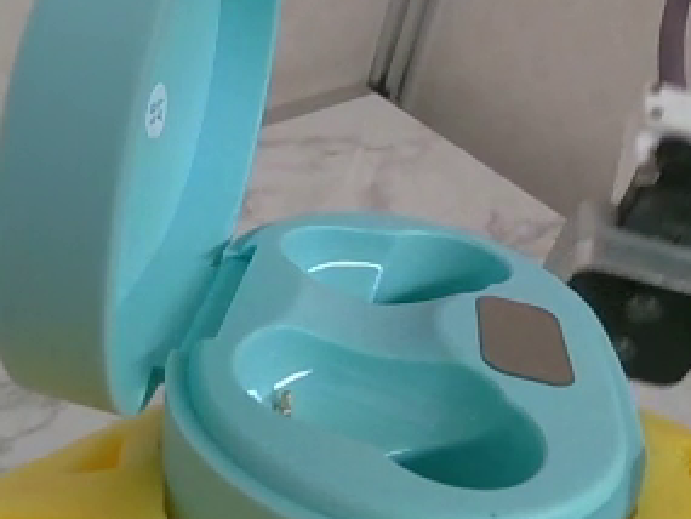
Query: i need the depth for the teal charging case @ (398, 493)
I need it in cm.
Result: Measured from the camera, the teal charging case @ (398, 493) is 6.3 centimeters away.
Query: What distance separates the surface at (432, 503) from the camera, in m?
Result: Measured from the camera, the surface at (432, 503) is 0.063 meters away.
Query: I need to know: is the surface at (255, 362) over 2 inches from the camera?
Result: Yes.
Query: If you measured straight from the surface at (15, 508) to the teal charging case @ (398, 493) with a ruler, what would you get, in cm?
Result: A straight line from the surface at (15, 508) to the teal charging case @ (398, 493) would be 2.9 centimeters long.
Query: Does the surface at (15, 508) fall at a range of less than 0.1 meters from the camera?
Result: Yes.
